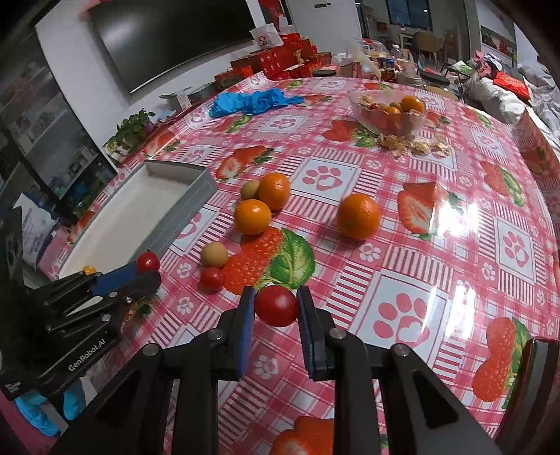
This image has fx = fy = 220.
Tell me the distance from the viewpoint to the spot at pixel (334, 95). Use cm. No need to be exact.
That's 39 cm.
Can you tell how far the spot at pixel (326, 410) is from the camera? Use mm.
The spot at pixel (326, 410) sits about 110 mm away.
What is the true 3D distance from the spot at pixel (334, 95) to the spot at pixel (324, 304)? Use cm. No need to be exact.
It comes to 45 cm.
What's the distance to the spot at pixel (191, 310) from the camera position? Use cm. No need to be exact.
Roughly 18 cm from the viewpoint.
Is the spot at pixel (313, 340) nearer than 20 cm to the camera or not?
yep
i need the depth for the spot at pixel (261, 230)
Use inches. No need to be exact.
The camera is 8 in from the spot at pixel (261, 230).
